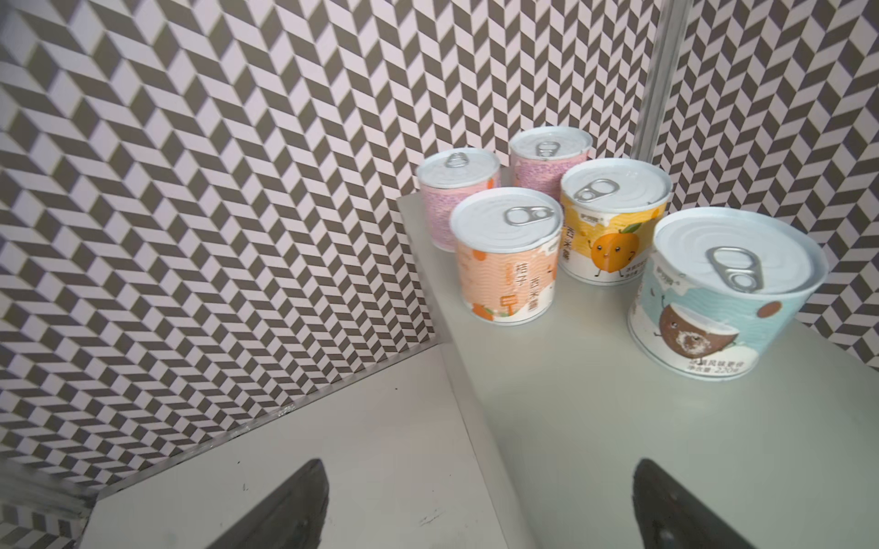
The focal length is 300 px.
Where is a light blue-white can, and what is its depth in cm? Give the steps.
Location: (734, 271)
Edges: (701, 378), (753, 212)
Size in the image = sqrt((753 - 701)^2 + (378 - 212)^2) = 174 px
Actual size ≈ 9.7 cm
Distance = focal length * actual size / size in the image = 300 * 9.7 / 174 = 16.7 cm
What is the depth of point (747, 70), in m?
0.462
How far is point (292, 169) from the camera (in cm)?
41.5
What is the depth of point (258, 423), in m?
0.603
